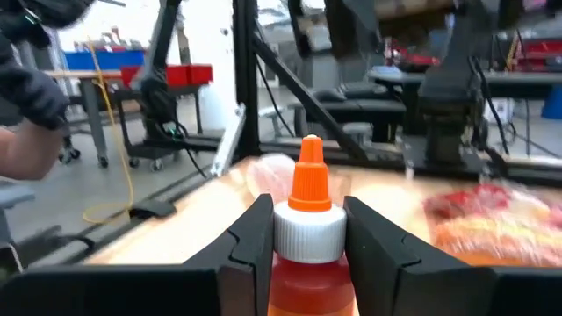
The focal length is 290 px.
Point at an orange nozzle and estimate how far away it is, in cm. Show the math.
Location: (309, 198)
Edge pixels: (309, 135), (309, 211)
Size in the image = 211 − 135 = 76 px
Actual size ≈ 2.6 cm
Distance from the camera = focal length × actual size ÷ size in the image = 290 × 2.6 ÷ 76 = 9.9 cm
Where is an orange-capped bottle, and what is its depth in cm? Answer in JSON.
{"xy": [311, 292], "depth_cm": 8.5}
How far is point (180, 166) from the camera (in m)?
2.92
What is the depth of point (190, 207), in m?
0.38
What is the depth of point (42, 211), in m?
2.04
